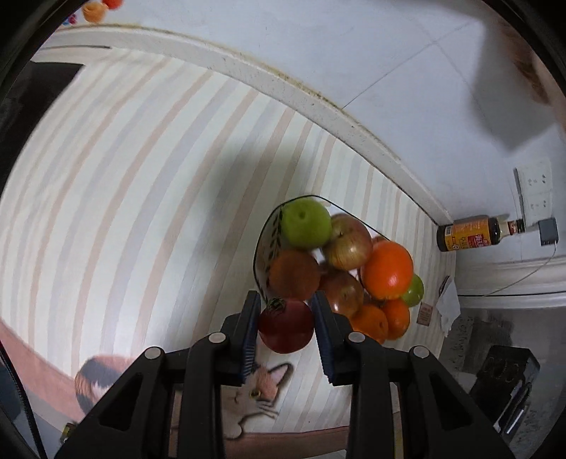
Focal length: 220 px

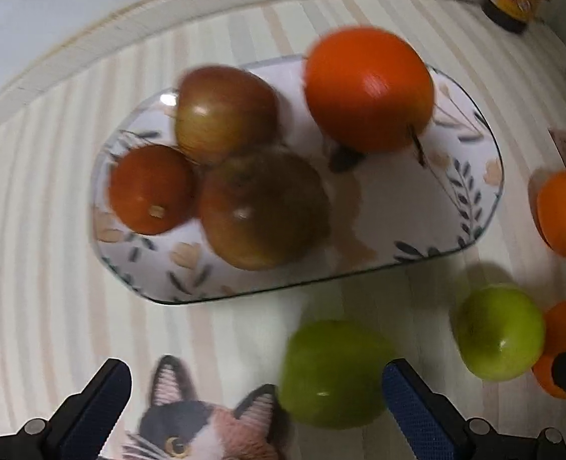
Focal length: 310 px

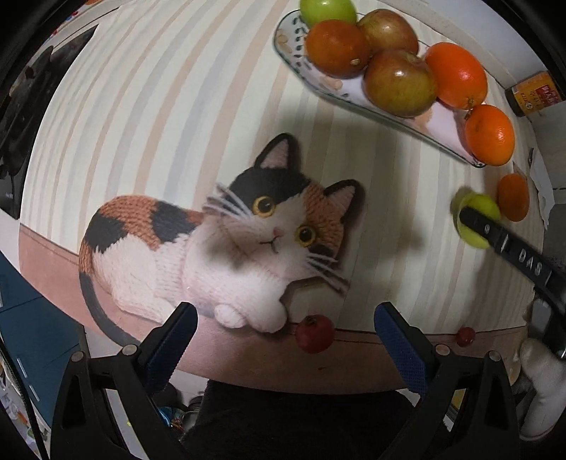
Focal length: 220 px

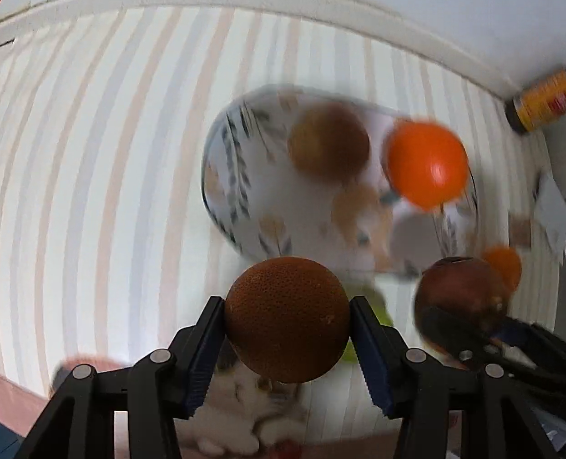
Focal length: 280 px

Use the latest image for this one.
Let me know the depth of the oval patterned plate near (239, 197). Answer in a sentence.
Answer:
The oval patterned plate near (239, 197) sits 0.22 metres from the camera.
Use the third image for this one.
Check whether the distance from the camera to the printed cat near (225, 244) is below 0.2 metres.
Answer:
yes
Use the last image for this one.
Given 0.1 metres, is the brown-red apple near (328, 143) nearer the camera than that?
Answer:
no
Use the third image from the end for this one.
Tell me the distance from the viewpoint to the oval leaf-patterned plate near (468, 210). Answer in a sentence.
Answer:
The camera is separated from the oval leaf-patterned plate near (468, 210) by 0.16 metres.
